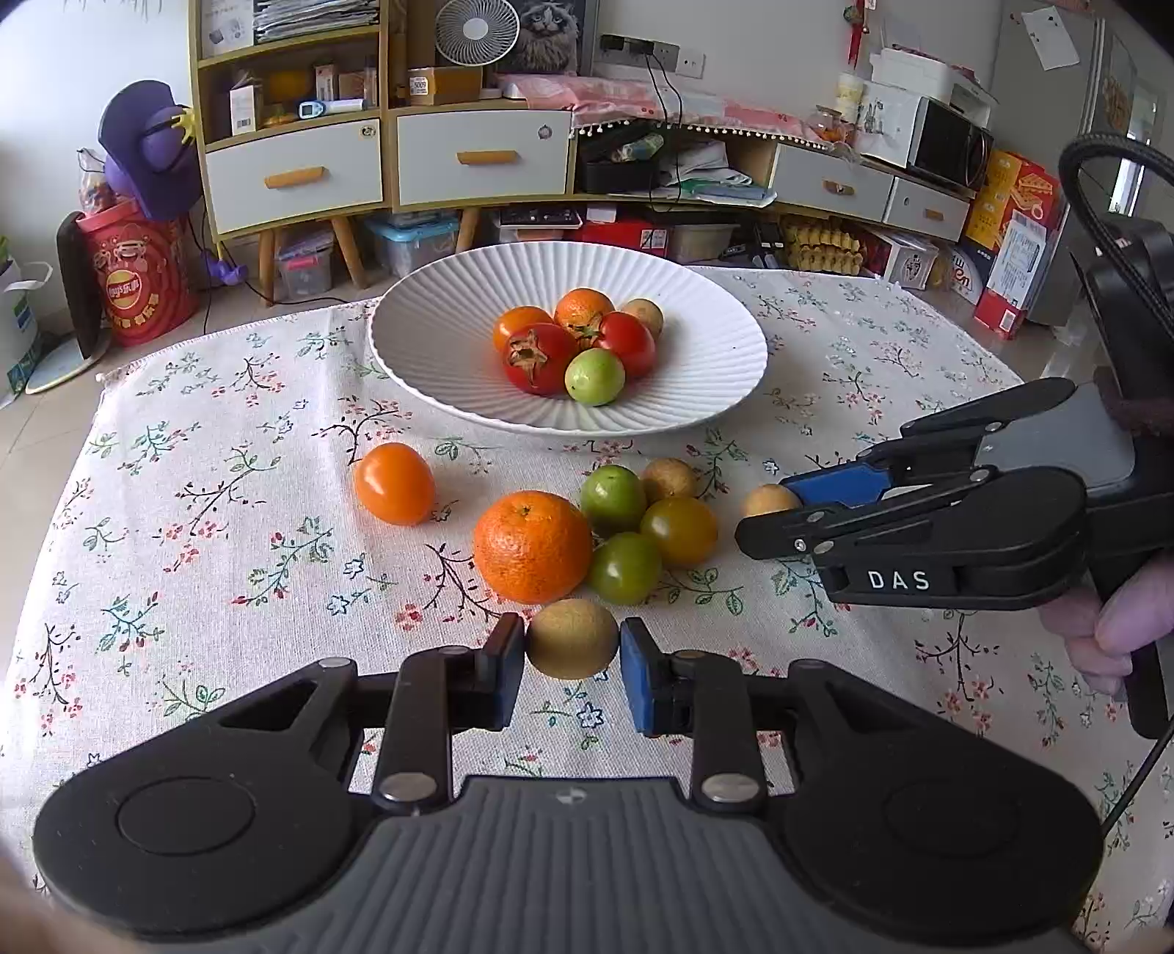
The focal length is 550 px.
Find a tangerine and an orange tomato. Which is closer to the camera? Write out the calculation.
Tangerine: pixel (533, 547), depth ≈ 17.8 cm
Orange tomato: pixel (393, 483), depth ≈ 20.7 cm
Compare the depths: 17.8 < 20.7
Closer to the camera: tangerine
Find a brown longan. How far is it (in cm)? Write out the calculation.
Pixel: (573, 639)
Endpoints: (571, 680), (575, 598)
Apparent size = √((575 − 571)² + (680 − 598)²) = 82 px
Actual size ≈ 2.3 cm
Distance from the camera = focal length × actual size / apparent size = 550 × 2.3 / 82 = 15.4 cm
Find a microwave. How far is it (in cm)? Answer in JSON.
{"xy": [947, 144], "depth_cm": 108.8}
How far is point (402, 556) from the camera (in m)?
0.208
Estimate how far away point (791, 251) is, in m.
1.338
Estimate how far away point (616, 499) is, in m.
0.203
